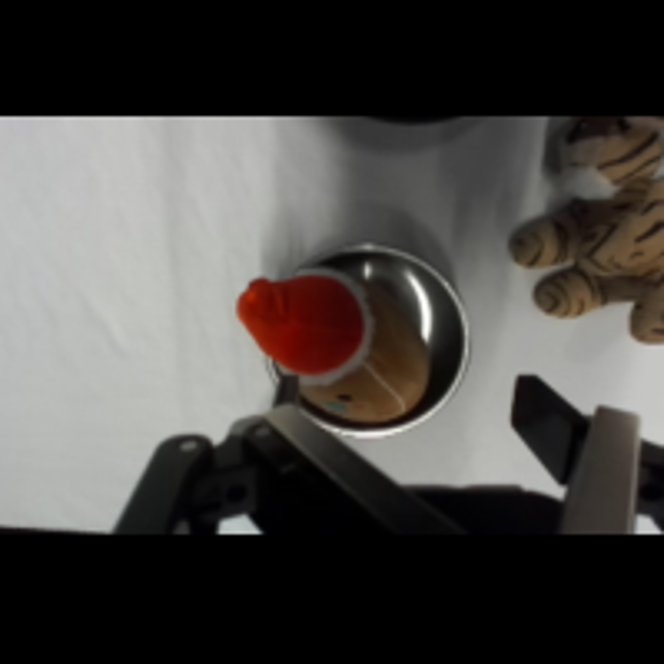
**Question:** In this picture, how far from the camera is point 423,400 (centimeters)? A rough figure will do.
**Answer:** About 28 centimeters from the camera.

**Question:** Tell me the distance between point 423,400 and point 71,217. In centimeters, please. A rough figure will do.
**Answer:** Around 29 centimeters.

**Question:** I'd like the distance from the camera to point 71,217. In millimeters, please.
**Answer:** Estimated at 293 millimeters.

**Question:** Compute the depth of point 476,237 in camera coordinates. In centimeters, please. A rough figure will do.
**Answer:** That's 28 centimeters.

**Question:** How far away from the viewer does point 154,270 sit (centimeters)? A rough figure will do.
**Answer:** The camera is 30 centimeters from point 154,270.

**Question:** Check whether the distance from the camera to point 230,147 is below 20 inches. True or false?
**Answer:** True

